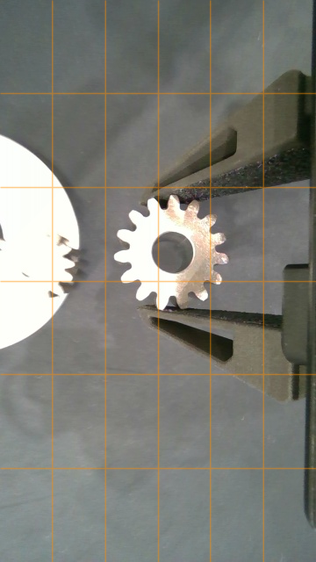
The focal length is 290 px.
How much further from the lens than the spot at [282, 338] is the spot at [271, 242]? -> 13.0 centimeters
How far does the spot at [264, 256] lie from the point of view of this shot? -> 19.3 centimeters
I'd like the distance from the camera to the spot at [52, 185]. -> 18.0 centimeters
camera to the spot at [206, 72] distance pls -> 19.2 centimeters
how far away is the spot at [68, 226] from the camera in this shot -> 18.1 centimeters
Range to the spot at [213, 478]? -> 19.2 centimeters
